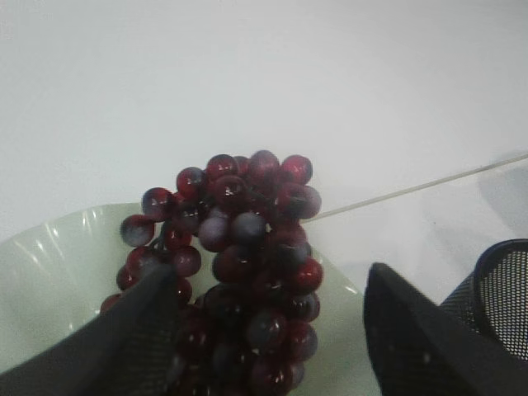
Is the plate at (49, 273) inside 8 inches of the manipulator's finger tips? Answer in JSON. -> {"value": true}
